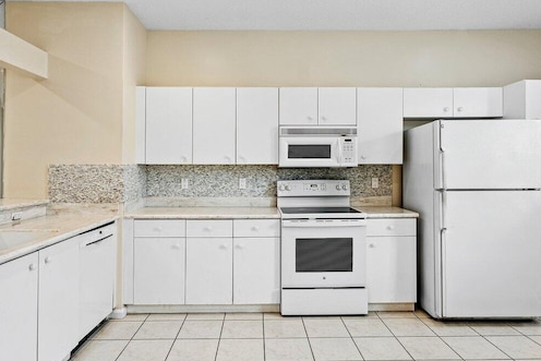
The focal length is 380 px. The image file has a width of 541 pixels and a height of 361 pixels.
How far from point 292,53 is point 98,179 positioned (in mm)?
2242

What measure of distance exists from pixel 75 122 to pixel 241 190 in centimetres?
164

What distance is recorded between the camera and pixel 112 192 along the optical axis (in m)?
3.15

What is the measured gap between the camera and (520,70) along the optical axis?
4011mm

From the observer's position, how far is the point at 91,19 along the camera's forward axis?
10.3 feet

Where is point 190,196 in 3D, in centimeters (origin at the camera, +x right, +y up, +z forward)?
(-82, -17, 382)

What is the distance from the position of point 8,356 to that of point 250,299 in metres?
1.91

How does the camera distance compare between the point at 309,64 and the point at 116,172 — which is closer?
the point at 116,172

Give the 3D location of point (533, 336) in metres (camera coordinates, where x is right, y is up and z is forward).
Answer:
(1.96, -1.17, 2.96)

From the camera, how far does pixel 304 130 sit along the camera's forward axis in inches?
140

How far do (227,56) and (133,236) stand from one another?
1.99m

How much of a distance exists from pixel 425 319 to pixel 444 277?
415 millimetres

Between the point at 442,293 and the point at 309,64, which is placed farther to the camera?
the point at 309,64

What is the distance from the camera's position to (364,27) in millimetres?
3849

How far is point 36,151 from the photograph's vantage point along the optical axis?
3.11 m

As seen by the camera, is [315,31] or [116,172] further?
[315,31]

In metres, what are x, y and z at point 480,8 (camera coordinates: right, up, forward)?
(1.84, 1.51, 3.46)

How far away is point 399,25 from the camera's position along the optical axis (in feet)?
12.5

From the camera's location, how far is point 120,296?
317 cm

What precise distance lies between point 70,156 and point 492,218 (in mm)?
3493

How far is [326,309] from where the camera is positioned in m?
3.25
